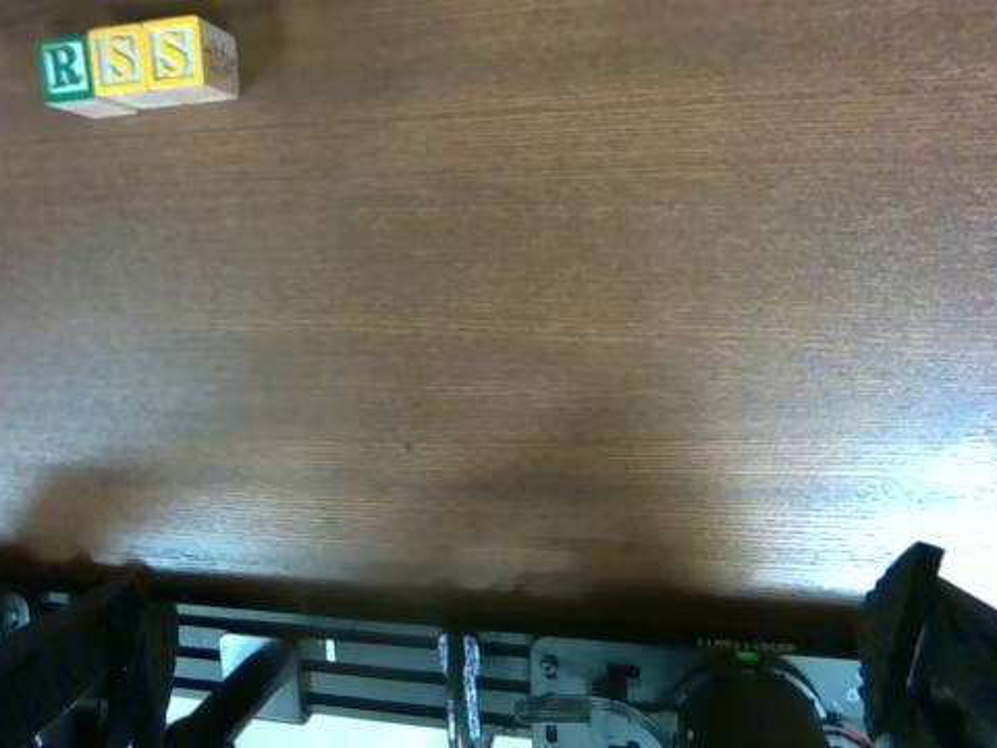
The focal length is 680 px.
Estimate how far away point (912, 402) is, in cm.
30.1
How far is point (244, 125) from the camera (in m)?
0.348
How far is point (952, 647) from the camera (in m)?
0.081
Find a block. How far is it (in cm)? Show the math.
Location: (194, 50)
Opposite edges: (149, 62), (236, 55)
Size in the image = sqrt((236 - 149)**2 + (62 - 55)**2) = 87 px
Physical size ~ 4.1 cm
Distance = focal length * physical size / size in the image = 680 * 4.1 / 87 = 32.0 cm
